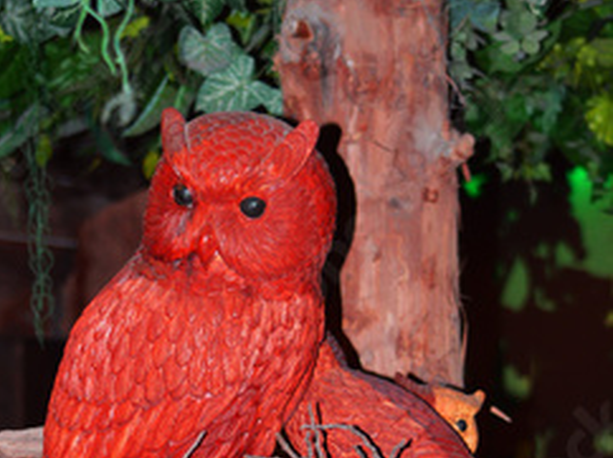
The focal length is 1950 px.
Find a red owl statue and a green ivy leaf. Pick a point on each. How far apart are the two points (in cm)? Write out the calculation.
Red owl statue: at (196, 322), depth ≈ 160.3 cm
Green ivy leaf: at (236, 89), depth ≈ 207.4 cm
Difference across the image ≈ 28.0 cm
Depth difference = 207.4 − 160.3 = 47.1 cm
Straight-line distance = √(difference across the image² + depth difference²) = √(28.0² + 47.1²) = 54.8 cm
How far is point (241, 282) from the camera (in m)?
1.592
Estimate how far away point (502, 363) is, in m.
2.934
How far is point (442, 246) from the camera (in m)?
1.987
